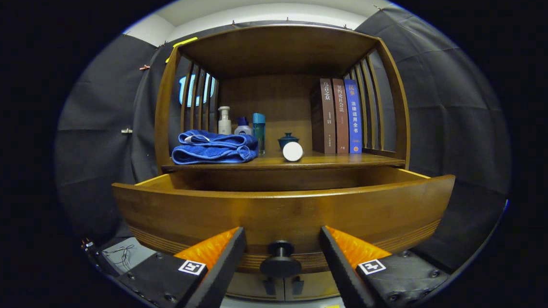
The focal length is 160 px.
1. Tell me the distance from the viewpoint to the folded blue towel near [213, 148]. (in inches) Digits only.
11.9
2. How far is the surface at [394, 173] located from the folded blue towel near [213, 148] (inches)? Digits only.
14.4
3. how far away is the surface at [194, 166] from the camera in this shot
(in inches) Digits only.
11.0
